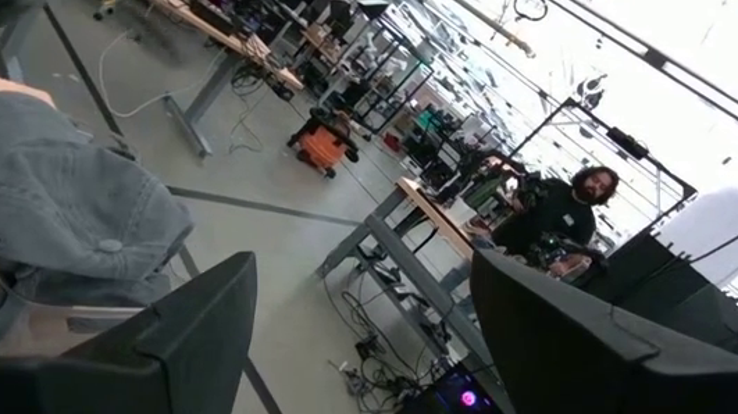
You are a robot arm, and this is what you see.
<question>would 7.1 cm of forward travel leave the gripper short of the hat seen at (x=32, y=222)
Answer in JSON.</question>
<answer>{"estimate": true}</answer>
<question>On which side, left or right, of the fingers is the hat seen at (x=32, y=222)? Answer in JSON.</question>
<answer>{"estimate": "left"}</answer>
